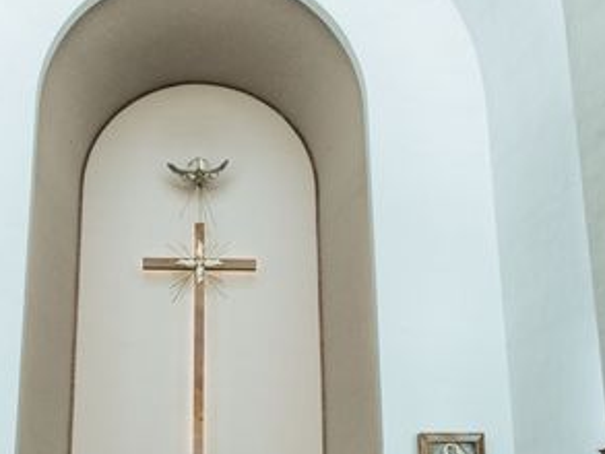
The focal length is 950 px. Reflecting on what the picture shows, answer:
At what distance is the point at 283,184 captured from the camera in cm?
1673

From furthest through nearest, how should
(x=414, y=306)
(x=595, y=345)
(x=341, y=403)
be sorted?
(x=341, y=403) > (x=414, y=306) > (x=595, y=345)

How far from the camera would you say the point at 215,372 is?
617 inches

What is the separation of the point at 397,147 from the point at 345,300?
2.71 meters

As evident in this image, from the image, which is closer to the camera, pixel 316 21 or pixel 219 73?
pixel 316 21

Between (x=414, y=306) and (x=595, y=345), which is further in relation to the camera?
(x=414, y=306)

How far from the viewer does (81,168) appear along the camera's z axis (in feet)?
52.7

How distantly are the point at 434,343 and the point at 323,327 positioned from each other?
4.28 meters

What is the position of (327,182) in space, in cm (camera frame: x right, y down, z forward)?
(39, -71, 1566)

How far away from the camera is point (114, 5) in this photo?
43.9 feet

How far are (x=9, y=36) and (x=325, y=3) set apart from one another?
417 cm

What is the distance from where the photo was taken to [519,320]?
11493mm

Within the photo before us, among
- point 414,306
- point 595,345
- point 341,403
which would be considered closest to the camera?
point 595,345

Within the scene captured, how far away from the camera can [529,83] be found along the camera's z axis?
1153 cm

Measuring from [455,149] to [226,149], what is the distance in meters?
5.38

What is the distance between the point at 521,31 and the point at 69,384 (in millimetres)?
8526

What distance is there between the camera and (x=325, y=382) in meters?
15.6

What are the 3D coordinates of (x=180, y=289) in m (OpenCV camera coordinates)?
(-2.04, 1.05, 15.81)

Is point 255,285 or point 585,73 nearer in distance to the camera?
point 585,73

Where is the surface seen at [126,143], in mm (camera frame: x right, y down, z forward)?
(-3068, -1457, 16581)

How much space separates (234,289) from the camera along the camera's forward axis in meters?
16.0

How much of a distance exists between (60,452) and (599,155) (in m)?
8.83

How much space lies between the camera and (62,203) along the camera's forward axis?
47.3ft
